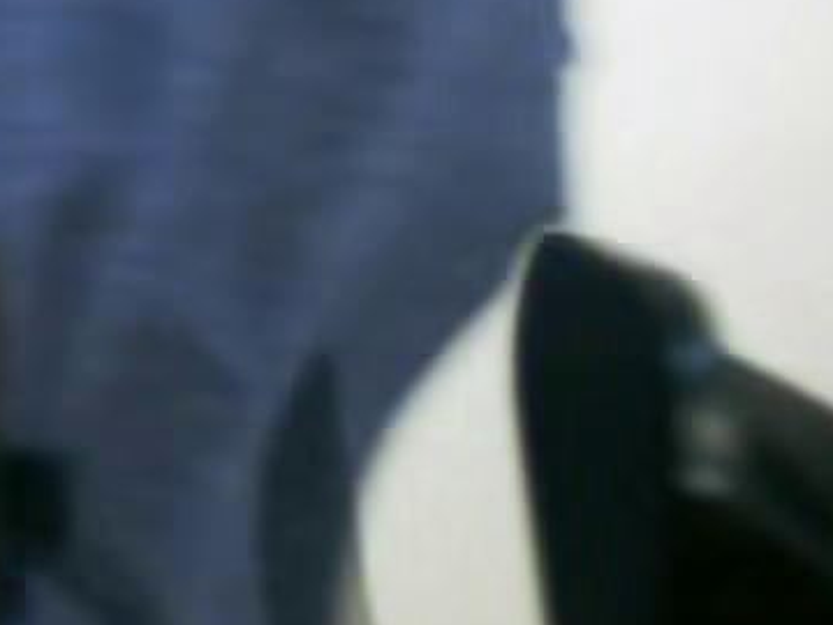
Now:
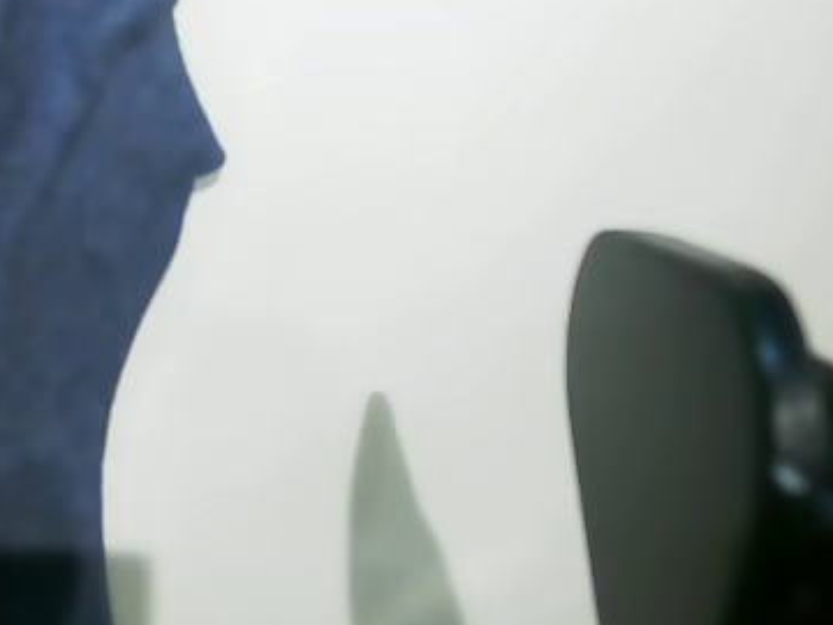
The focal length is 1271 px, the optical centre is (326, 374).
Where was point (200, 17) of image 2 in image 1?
[608, 69]
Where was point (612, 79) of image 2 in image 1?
out of view
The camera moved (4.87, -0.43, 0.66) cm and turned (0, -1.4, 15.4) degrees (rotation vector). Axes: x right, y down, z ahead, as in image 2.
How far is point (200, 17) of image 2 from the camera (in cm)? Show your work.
Same point in image 1: (608, 69)
Lens distortion: small
Corrected for the turn = (608, 69) rotated by (0, 1.4, -15.4) degrees = (549, -1)
Disparity in x = 549 − 200 = 349 px
Pixels from centre = 549 − 326 = 223 px
Depth = (focal length × move right − pixels from centre × move ahead) ÷ disparity = (1271 × 4.87 − 223 × 0.66) ÷ 349 = (6189.77 − 147.18) ÷ 349 = 6042.59 ÷ 349 = 17.3 cm
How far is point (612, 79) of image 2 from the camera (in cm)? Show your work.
Same point in image 1: out of view, so can't triangulate
Depth ≈ 19.8 cm
